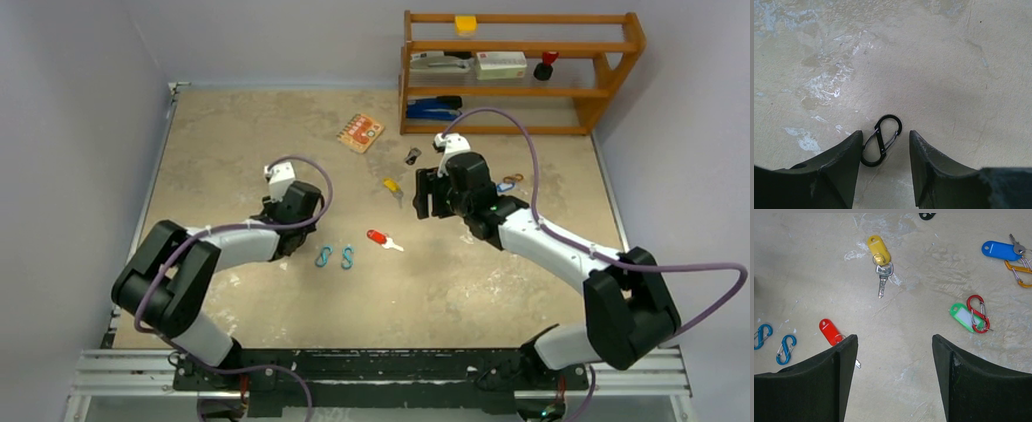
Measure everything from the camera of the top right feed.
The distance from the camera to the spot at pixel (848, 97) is 6.0 in.
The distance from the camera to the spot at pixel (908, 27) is 6.1 in.
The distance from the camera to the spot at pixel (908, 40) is 6.1 in.
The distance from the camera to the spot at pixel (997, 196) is 1.2 in.
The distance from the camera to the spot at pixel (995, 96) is 6.3 in.
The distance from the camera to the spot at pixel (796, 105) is 5.9 in.
